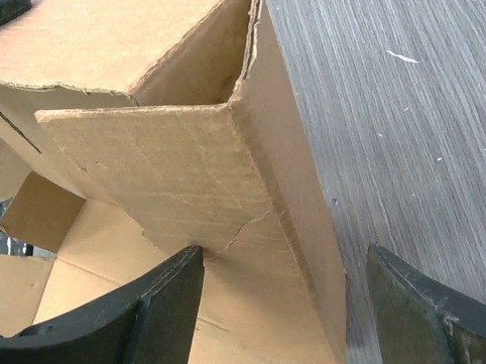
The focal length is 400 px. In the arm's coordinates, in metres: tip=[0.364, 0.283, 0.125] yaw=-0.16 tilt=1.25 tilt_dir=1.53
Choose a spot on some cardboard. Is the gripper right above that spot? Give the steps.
Cardboard: pixel (186, 53)
Where the gripper would land: (281, 251)
Error right in the picture ≈ -0.001 m
Error up in the picture ≈ 0.038 m
Picture right, in the arm's axes = (cos(yaw), sin(yaw)) = (cos(-0.16), sin(-0.16)) = (0.987, -0.159)
Picture up, in the arm's axes = (-sin(yaw), cos(yaw)) = (0.159, 0.987)
Move = error right × picture right + error up × picture up = -0.001 × (0.987, -0.159) + 0.038 × (0.159, 0.987) = (0.005, 0.038) m
Goal = tip + move = (0.364, 0.283) + (0.005, 0.038) = (0.369, 0.321) m
Length of the move = √(0.005² + 0.038²) = 0.038 m
Lined up (within 0.02 m)? 0.038 ≥ 0.02, so no
